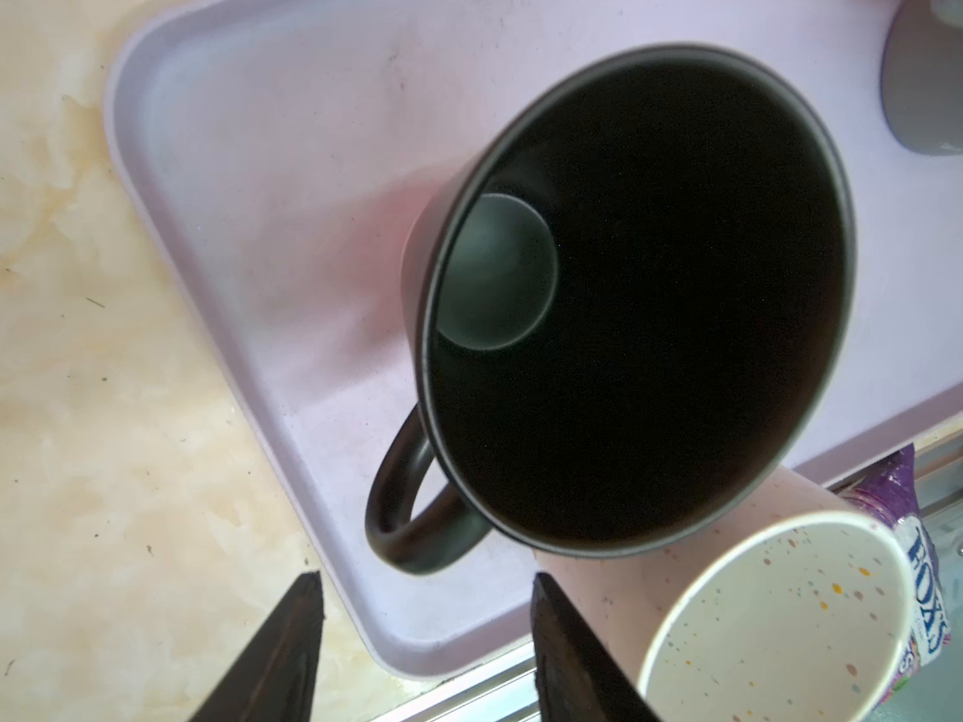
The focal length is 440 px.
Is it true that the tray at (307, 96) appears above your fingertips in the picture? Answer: Yes.
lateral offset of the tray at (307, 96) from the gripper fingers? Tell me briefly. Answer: 39 mm left, roughly.
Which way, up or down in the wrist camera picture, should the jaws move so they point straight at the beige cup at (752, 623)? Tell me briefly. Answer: Down from the camera's view.
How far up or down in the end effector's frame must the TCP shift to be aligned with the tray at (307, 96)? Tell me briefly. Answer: Move the gripper 92 mm up.
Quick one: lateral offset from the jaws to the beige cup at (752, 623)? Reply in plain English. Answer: 121 mm right to line up with the beige cup at (752, 623).
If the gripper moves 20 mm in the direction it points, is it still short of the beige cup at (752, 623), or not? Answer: yes
